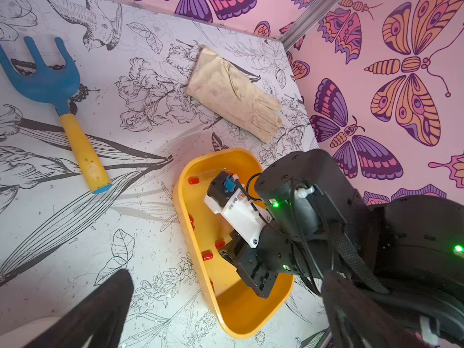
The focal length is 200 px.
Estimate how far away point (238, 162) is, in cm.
36.5
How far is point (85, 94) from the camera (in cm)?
28.5
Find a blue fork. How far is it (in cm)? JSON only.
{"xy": [49, 86], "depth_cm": 24.7}
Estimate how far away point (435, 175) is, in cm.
45.7
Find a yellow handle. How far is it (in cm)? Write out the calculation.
Location: (99, 183)
Opposite edges: (65, 114), (103, 191)
Span in the image = √((103 − 65)² + (191 − 114)²) = 86 px
Physical span ≈ 10.4 cm
Distance from the camera = focal length × physical span ÷ span in the image = 200 × 10.4 ÷ 86 = 24.2 cm
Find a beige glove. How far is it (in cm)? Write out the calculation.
Location: (219, 85)
Opposite edges: (194, 68), (279, 126)
Span in the image = √((279 − 194)² + (126 − 68)²) = 103 px
Physical span ≈ 23.8 cm
Distance from the camera = focal length × physical span ÷ span in the image = 200 × 23.8 ÷ 103 = 46.2 cm
